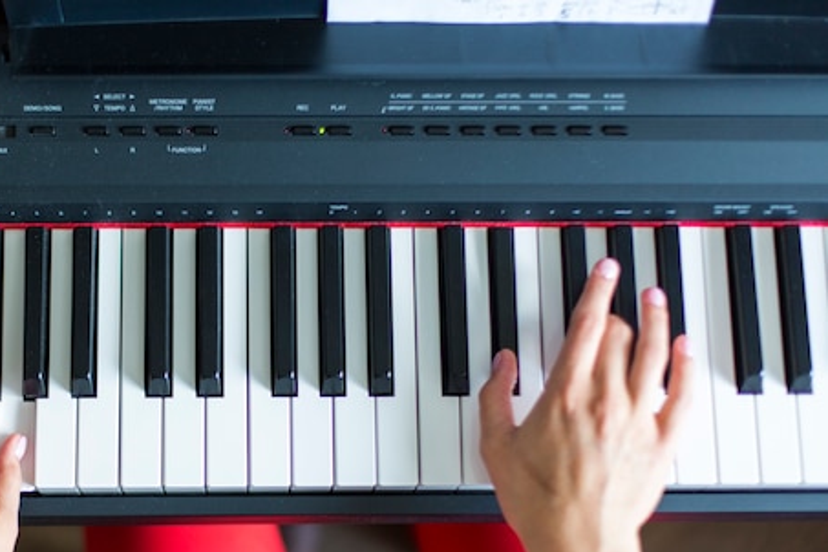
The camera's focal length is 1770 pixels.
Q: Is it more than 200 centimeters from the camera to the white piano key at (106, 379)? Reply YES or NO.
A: NO
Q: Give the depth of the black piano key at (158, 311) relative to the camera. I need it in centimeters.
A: 98.9 centimeters
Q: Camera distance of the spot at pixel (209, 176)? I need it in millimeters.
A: 988 millimeters
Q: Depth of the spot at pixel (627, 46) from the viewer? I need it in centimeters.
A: 97.6 centimeters
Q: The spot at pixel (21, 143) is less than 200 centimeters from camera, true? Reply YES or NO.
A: YES
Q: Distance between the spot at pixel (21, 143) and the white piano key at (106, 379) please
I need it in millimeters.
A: 141 millimeters
